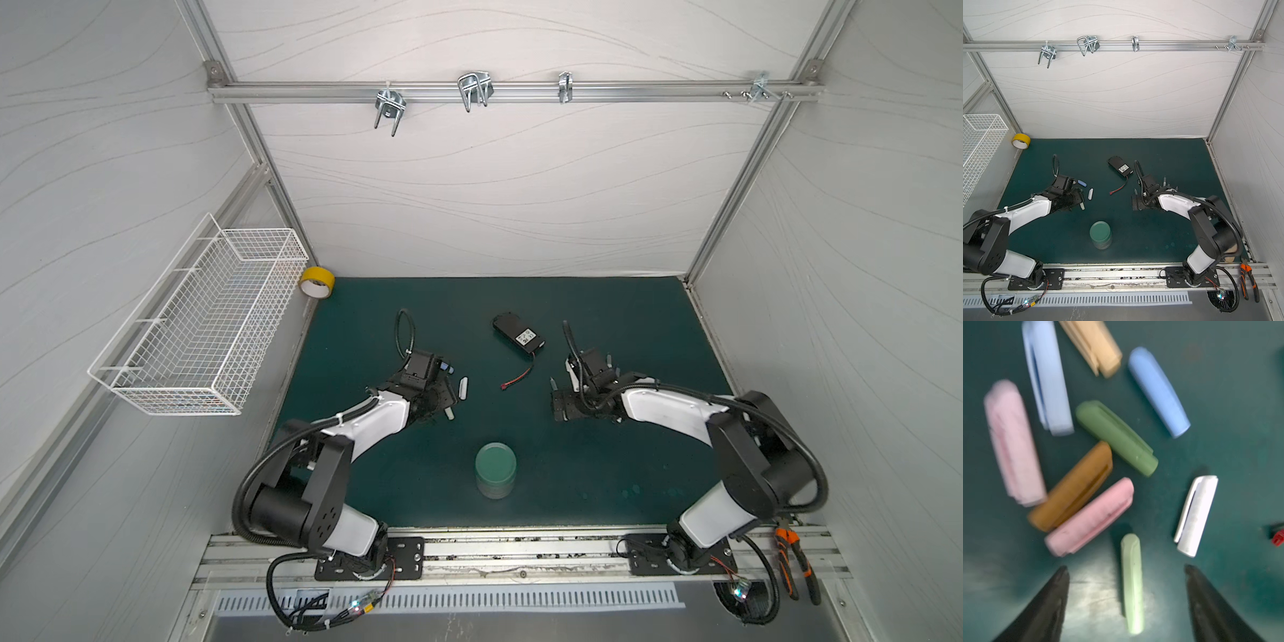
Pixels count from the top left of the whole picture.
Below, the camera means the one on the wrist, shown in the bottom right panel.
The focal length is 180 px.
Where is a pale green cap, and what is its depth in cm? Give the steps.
Position in the image: (1132, 585)
Edge pixels: (1122, 584), (1142, 583)
Apparent size = √((1142 - 1122)² + (584 - 583)²) = 20 px
Physical size ≈ 1.3 cm
Distance from the camera = focal length × physical size / apparent size = 180 × 1.3 / 20 = 11.7 cm
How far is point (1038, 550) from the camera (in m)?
0.11
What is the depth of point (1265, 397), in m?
0.17
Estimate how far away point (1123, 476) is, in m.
0.12
